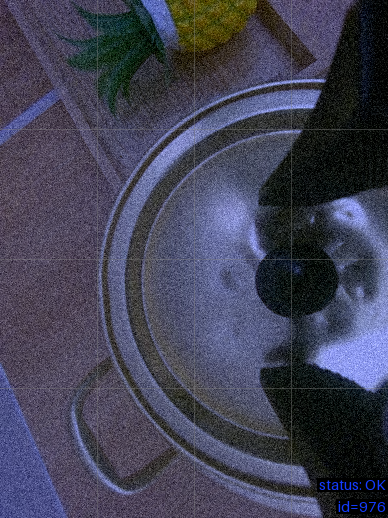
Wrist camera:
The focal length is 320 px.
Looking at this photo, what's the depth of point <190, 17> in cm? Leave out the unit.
18.5
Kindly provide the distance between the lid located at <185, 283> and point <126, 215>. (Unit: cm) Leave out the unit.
4.1
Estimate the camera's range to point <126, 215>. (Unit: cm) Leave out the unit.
14.6
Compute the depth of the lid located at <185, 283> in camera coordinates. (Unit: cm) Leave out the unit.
14.4
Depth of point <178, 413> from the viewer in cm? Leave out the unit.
13.3
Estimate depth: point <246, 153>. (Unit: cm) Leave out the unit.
14.3
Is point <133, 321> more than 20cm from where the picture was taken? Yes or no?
No
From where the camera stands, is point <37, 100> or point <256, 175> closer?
point <256, 175>
